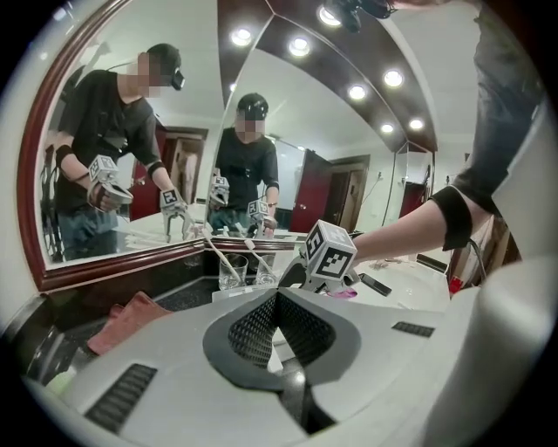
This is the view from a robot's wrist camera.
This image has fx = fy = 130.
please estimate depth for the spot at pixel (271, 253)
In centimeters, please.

44.0 cm

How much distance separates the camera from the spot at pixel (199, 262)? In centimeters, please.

33.7 cm

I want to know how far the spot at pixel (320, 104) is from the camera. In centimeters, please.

105.7 cm

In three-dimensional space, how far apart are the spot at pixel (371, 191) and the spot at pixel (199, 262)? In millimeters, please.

1877 mm

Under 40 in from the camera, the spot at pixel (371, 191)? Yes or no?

no

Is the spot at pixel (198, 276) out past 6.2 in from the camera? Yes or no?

yes

